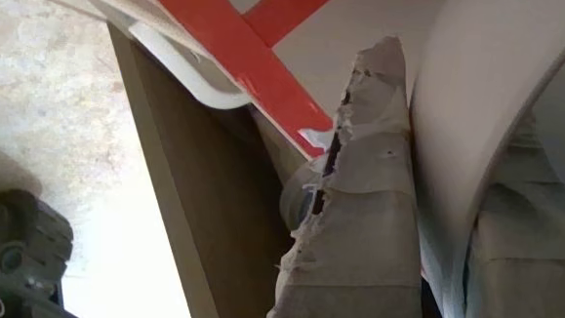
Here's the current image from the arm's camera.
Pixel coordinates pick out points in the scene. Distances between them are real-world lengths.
| point-to-point distance the point at column 218, row 222–the point at column 6, row 225 | 29.2 cm |
| deeper object, the point at column 6, row 225 vs the point at column 266, row 27 | the point at column 6, row 225 |
| the point at column 273, row 63 depth (from camera) | 13.3 cm |
| the point at column 258, row 242 camera range | 47.2 cm |
| estimated depth of the point at column 218, row 222 | 42.9 cm |
| Euclidean the point at column 258, row 242–the point at column 266, row 27 | 35.6 cm |
| distance the point at column 125, row 57 to the point at column 361, row 41 | 42.6 cm |
